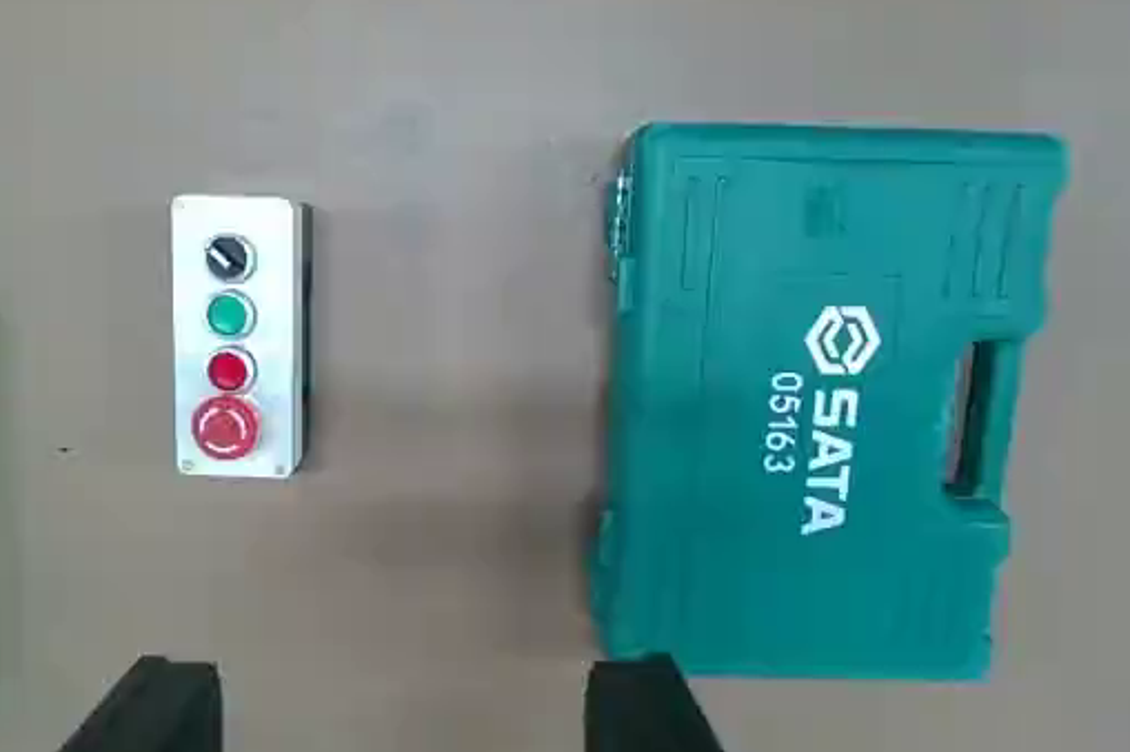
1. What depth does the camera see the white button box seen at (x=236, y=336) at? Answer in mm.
508 millimeters
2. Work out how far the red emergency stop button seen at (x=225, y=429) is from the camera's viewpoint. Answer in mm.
507 millimeters
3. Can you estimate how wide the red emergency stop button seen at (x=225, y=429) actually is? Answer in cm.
4 centimeters
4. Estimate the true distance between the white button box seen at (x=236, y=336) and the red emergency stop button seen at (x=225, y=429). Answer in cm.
6 centimeters
